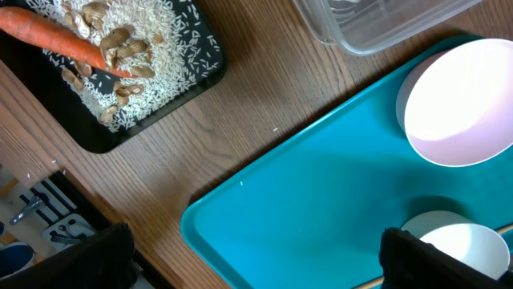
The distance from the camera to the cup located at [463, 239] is 35 centimeters.
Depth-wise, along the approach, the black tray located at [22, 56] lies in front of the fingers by 21 centimeters.
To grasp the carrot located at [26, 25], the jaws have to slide left.
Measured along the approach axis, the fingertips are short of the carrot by 20 centimeters.
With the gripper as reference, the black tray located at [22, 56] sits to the left.
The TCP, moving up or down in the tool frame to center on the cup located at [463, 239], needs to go 19 centimeters down.
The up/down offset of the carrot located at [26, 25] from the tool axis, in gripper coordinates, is 7 centimeters up.
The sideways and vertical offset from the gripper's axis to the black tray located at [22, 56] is 25 centimeters to the left and 4 centimeters up.
